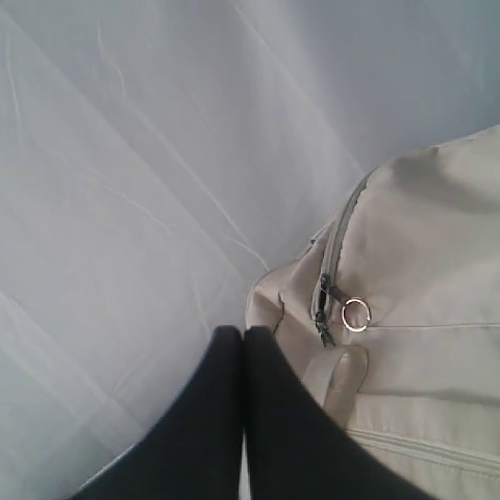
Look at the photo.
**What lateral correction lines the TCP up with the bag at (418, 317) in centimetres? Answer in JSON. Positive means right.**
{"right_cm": 15.4}

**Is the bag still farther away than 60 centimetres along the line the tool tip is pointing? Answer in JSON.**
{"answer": false}

